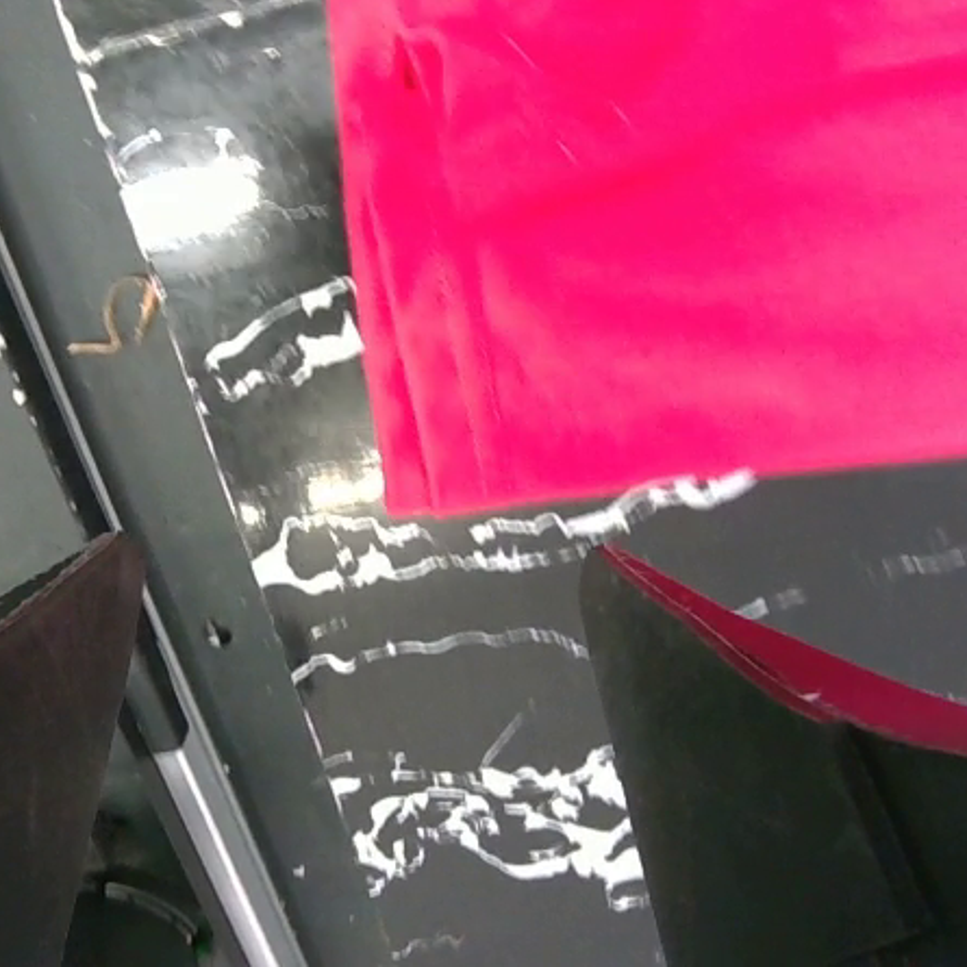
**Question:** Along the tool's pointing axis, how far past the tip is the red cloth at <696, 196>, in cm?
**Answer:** It's 8.4 centimeters.

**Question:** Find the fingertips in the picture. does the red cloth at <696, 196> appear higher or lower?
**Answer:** The red cloth at <696, 196> is higher in the picture.

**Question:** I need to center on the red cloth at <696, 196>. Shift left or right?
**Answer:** Confirmed: right.

